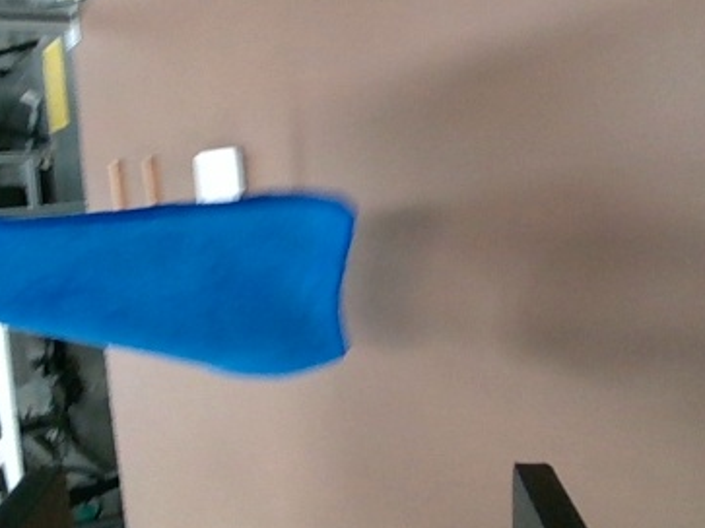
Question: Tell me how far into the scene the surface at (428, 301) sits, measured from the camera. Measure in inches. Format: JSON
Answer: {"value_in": 27.3}

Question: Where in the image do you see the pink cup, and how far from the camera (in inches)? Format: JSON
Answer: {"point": null, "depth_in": null}

